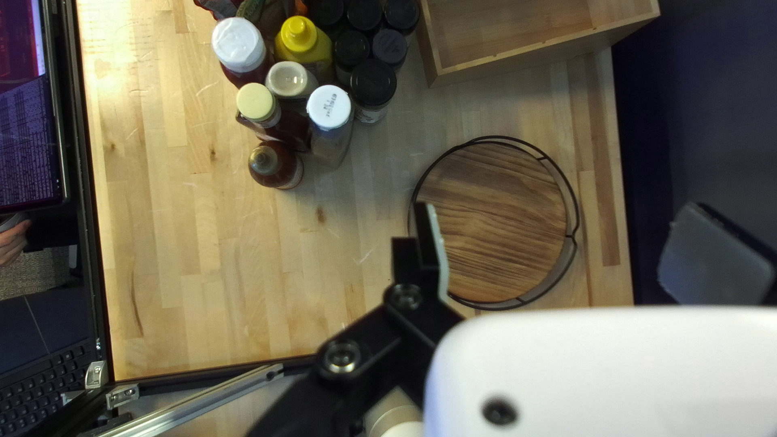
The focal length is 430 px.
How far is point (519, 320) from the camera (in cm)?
7.9
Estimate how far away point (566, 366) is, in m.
0.070
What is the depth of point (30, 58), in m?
0.581
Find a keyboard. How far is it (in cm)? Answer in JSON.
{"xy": [30, 401], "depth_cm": 75.1}
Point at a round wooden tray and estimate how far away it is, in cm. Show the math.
Location: (492, 190)
Opposite edges: (470, 145), (524, 294)
Span in pixels = √((524 - 470)² + (294 - 145)²) = 158 px
Physical span ≈ 22.8 cm
Depth = focal length · physical span / span in pixels = 430 · 22.8 / 158 = 62.1 cm
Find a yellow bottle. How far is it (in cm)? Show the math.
Location: (303, 43)
Opposite edges: (280, 31), (332, 61)
Span in pixels = √((332 - 280)² + (61 - 31)²) = 60 px
Physical span ≈ 7.1 cm
Depth = focal length · physical span / span in pixels = 430 · 7.1 / 60 = 50.9 cm
